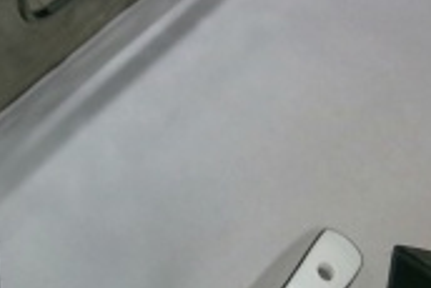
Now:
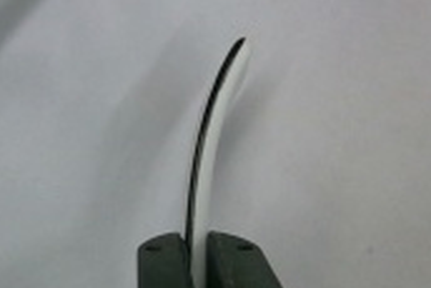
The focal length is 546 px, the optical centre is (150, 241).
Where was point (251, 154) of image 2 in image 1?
[217, 274]
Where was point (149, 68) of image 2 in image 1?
[141, 203]
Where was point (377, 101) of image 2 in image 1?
[314, 241]
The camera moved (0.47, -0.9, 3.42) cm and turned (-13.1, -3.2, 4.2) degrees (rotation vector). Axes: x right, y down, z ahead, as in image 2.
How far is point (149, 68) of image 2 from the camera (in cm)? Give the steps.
In image 1: (141, 203)
Lens distortion: small
Without the rotation = (141, 203) rotated by (13.1, 3.2, -4.2) degrees = (164, 73)
Parallax in x = 164 - 149 = 15 px
Pixels from centre = 164 - 150 = 14 px
Depth = (focal length * move right - pixels from centre * move ahead) / parallax = (546 * 0.47 - 14 * 3.42) / 15 = (256.62 - 47.88) / 15 = 208.74 / 15 = 13.9 cm
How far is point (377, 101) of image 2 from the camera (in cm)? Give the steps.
In image 1: (314, 241)
Lens distortion: small
Without the rotation = (314, 241) rotated by (13.1, 3.2, -4.2) degrees = (348, 99)
Parallax in x = 348 - 377 = -29 px
Pixels from centre = 348 - 150 = 198 px
Depth = (focal length * move right - pixels from centre * move ahead) / parallax = (546 * 0.47 - 198 * 3.42) / (-29) = (256.62 - 677.16) / (-29) = -420.54 / (-29) = 14.5 cm
